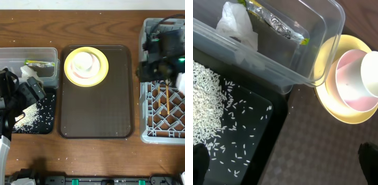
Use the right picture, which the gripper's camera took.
Check whether the white tissue at column 237, row 23 sits less than 0.5 m away from the jaw tips.
(a) Yes
(b) No
a
vertical distance from gripper axis to the green-and-yellow wrapper at column 276, row 21 (end-effector frame)?
(a) up by 0.058 m
(b) down by 0.058 m
a
